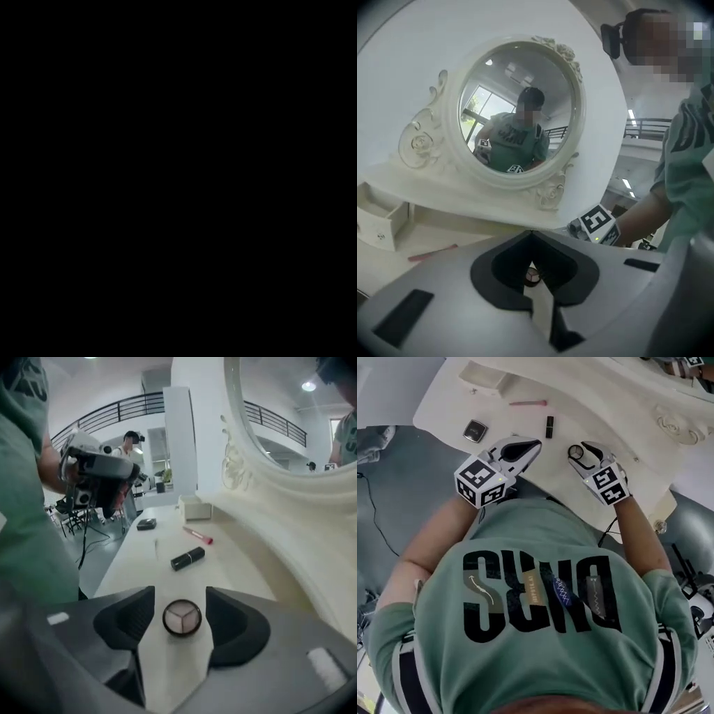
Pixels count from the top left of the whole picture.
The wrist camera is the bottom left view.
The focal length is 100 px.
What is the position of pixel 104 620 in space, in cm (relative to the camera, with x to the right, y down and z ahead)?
(-3.8, 4.4, 3.9)

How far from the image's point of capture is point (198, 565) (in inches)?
8.03

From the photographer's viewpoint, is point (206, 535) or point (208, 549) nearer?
point (208, 549)

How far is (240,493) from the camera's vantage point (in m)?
0.326

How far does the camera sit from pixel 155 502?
1.066 m

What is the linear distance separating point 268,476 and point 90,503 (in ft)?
1.292

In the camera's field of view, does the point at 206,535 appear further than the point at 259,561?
Yes

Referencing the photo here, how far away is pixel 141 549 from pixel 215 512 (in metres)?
0.292

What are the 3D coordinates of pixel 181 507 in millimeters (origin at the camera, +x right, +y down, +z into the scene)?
(12, -113, 410)

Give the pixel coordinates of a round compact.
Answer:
(182,618)

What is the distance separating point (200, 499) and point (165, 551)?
0.290 meters

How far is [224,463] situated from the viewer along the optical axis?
14.90 inches

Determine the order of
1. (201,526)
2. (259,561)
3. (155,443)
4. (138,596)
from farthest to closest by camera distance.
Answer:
(155,443) → (201,526) → (259,561) → (138,596)

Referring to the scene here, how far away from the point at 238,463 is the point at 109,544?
1.968m

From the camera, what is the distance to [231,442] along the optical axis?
29.0cm

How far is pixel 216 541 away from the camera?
271 millimetres

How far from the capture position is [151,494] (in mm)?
1085

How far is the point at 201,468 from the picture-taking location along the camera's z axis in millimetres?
780
